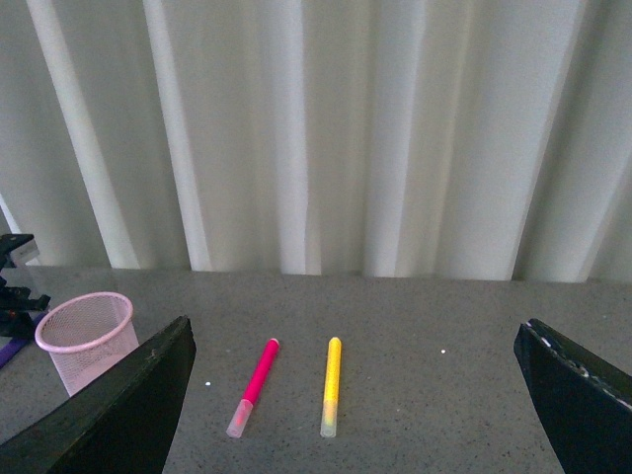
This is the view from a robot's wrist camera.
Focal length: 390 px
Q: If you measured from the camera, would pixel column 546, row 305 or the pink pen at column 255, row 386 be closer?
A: The pink pen at column 255, row 386.
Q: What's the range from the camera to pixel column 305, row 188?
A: 576 mm.
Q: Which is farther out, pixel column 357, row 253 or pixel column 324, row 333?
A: Pixel column 357, row 253.
